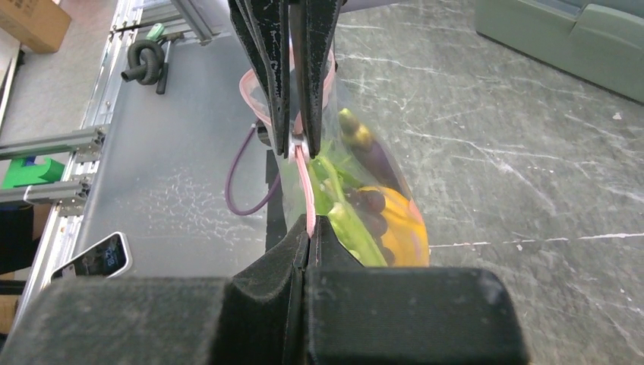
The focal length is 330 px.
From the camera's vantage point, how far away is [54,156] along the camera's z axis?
28.55 inches

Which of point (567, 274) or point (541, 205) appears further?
point (541, 205)

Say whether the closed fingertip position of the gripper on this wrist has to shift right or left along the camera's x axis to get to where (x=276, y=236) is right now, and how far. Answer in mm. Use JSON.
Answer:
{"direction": "left", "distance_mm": 77}

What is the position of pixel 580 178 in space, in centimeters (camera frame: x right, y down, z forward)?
(36.6, -0.4, 47.3)

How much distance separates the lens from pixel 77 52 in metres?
2.226

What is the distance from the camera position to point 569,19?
1.475 feet

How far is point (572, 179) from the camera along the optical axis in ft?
1.557

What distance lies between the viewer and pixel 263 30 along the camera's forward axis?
12.3 centimetres

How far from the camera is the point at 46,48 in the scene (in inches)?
89.24

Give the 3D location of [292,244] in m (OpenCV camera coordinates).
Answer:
(-0.011, 0.020, 0.105)

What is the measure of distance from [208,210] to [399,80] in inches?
16.32

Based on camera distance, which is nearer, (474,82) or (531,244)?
(531,244)

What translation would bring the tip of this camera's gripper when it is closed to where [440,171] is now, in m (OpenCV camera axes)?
(0.183, -0.034, 0.372)

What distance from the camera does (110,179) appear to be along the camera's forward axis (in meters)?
0.660

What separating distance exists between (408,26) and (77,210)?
75.2 centimetres

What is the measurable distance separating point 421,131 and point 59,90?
8.187 ft

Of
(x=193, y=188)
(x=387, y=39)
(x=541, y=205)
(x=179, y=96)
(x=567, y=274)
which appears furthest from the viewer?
(x=179, y=96)

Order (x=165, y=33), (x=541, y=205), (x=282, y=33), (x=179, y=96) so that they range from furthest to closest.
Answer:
(x=165, y=33) > (x=179, y=96) > (x=541, y=205) > (x=282, y=33)

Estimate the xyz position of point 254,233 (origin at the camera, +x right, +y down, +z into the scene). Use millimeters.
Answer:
(-121, 86, 544)

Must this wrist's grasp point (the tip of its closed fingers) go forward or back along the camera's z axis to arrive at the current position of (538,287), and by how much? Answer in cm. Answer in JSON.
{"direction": "forward", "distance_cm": 28.2}

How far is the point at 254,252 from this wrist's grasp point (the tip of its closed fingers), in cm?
40.9

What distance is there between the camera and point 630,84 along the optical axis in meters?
0.474

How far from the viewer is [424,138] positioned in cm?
54.9

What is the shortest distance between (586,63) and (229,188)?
604 millimetres

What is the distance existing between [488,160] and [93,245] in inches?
27.55

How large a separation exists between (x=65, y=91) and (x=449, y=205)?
99.28 inches

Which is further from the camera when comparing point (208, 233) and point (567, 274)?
point (208, 233)
